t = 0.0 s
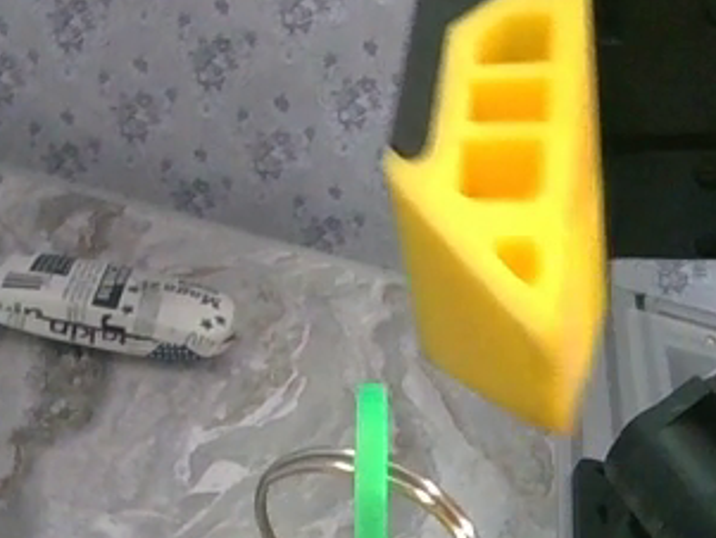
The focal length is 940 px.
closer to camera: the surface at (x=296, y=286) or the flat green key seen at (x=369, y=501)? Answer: flat green key seen at (x=369, y=501)
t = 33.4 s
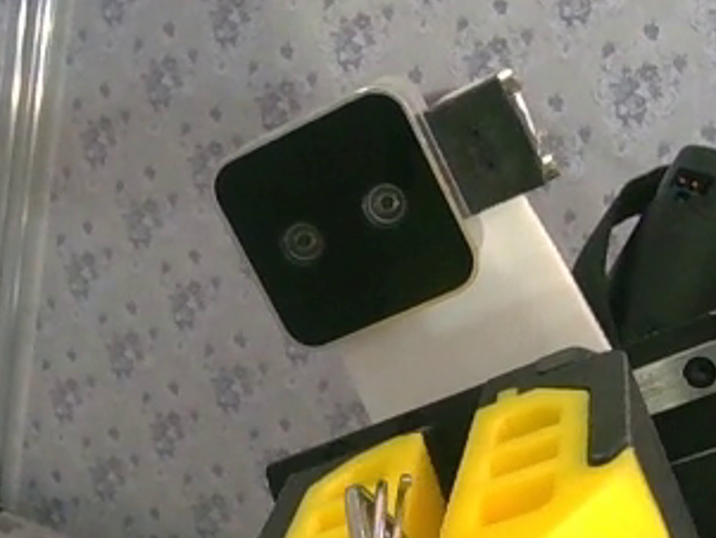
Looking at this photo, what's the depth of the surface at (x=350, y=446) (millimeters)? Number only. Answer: 182
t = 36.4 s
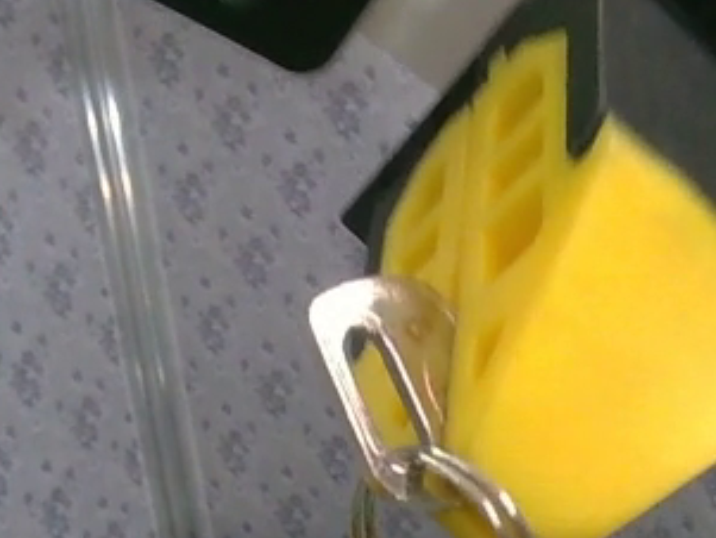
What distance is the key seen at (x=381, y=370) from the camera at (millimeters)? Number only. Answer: 97
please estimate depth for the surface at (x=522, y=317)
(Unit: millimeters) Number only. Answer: 89
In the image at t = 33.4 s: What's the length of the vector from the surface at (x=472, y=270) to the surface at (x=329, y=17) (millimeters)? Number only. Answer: 640
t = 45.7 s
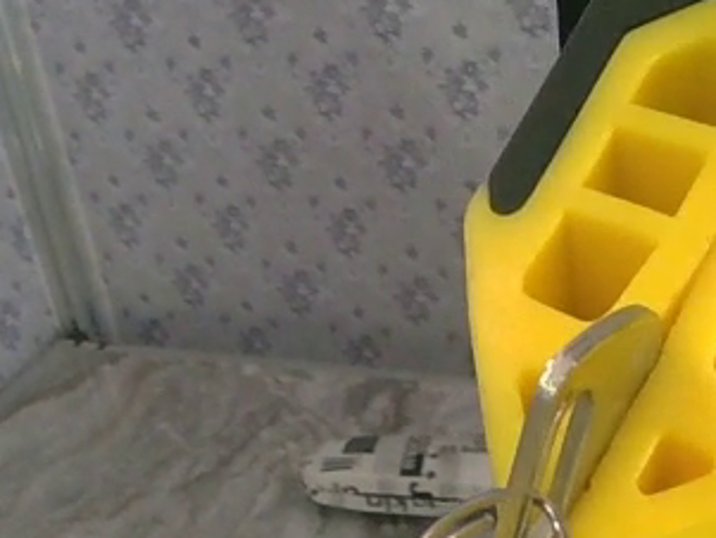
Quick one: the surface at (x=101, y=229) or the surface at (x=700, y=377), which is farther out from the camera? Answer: surface at (x=101, y=229)
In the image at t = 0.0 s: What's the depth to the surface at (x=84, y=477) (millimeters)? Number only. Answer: 513
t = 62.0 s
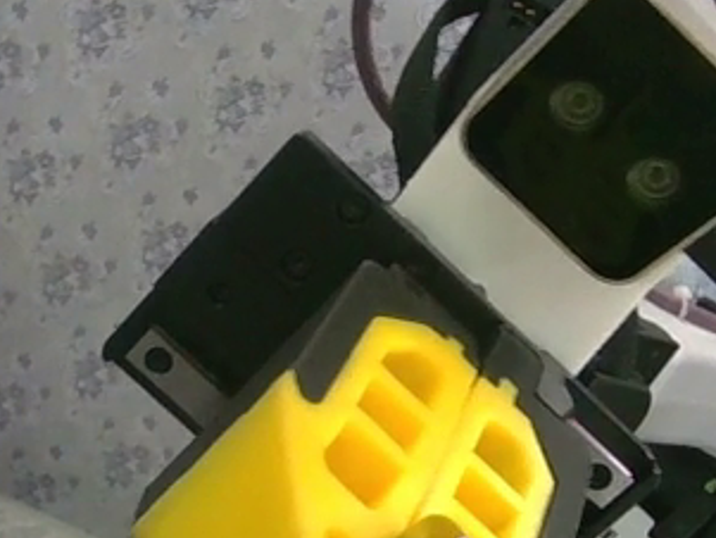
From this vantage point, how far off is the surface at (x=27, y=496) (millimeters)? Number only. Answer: 815
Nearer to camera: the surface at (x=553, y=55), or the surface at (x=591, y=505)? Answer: surface at (x=553, y=55)
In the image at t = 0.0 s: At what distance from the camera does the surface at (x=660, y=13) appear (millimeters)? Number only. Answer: 153
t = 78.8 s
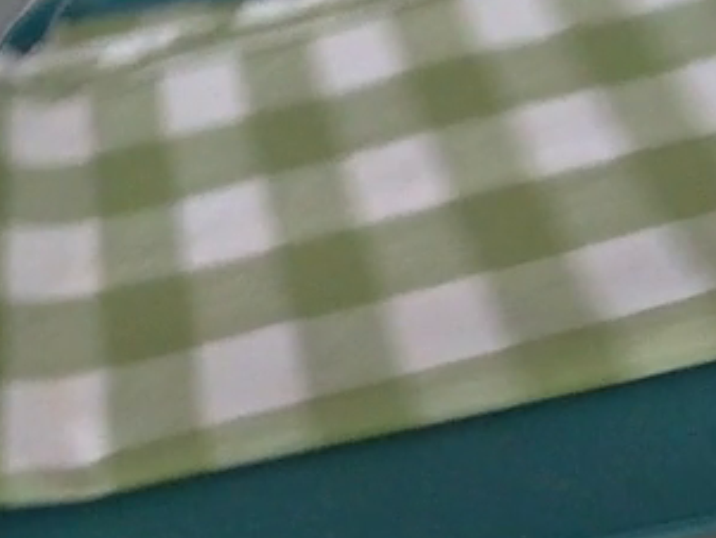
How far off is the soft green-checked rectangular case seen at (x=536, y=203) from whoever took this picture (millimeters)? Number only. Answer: 241
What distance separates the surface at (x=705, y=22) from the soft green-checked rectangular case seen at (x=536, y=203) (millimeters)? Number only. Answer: 80
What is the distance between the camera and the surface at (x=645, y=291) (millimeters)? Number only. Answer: 220
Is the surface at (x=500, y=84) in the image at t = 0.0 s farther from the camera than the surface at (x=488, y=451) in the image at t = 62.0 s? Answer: No
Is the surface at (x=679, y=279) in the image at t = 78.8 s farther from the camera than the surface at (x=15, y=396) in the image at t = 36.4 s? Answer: No
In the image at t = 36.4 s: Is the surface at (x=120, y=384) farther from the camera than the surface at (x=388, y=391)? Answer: Yes
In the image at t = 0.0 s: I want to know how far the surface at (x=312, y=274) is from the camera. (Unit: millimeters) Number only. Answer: 703
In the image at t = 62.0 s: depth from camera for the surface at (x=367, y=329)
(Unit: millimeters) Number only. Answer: 143
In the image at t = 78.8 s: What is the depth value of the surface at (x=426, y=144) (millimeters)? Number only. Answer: 259
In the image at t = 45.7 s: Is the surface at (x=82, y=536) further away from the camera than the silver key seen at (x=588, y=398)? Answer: Yes
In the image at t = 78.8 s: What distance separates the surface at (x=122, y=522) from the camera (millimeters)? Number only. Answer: 211
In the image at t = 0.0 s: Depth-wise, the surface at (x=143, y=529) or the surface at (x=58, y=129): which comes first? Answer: surface at (x=143, y=529)
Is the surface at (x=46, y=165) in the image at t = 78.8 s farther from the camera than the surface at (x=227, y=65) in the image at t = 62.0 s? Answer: No
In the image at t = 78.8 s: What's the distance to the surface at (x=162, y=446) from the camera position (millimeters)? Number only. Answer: 216
